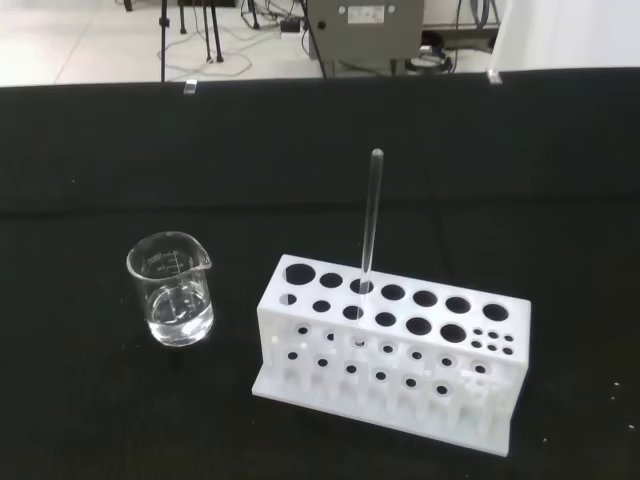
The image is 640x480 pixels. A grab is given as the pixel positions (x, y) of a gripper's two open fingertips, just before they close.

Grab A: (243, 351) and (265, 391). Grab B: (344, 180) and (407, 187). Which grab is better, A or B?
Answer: B

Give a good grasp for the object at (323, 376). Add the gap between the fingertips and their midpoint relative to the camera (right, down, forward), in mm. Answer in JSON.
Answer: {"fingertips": [[388, 172], [392, 202]], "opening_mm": 35, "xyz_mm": [50, -40, 447]}

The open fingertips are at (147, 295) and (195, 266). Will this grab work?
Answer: No

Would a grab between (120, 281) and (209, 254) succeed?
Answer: Yes

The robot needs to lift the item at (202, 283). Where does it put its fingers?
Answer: [[123, 288], [218, 264]]

